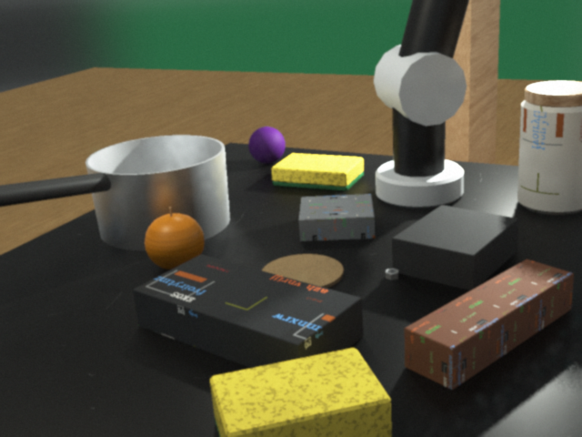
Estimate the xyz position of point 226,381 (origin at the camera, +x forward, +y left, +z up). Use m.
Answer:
(0.543, 0.046, -0.118)

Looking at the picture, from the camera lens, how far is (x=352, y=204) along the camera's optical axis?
903mm

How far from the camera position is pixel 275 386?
533 millimetres

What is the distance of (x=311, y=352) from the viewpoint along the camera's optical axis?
0.602 m

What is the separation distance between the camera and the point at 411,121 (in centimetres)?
93.5

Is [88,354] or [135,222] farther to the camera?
[135,222]

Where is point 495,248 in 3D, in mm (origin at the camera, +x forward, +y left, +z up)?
(758, -207, -31)

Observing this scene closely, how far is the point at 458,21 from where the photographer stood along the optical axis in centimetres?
90.4

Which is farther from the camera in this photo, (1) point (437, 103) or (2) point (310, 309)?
(1) point (437, 103)

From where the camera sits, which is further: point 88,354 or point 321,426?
point 88,354

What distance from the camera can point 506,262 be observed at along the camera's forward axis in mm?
788

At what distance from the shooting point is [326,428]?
1.652 feet

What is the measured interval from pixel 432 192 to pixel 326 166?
0.177m

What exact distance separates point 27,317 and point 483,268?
0.455 meters

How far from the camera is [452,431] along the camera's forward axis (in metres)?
0.534

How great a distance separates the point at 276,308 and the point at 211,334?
0.061 m

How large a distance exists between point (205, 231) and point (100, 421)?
0.357 meters
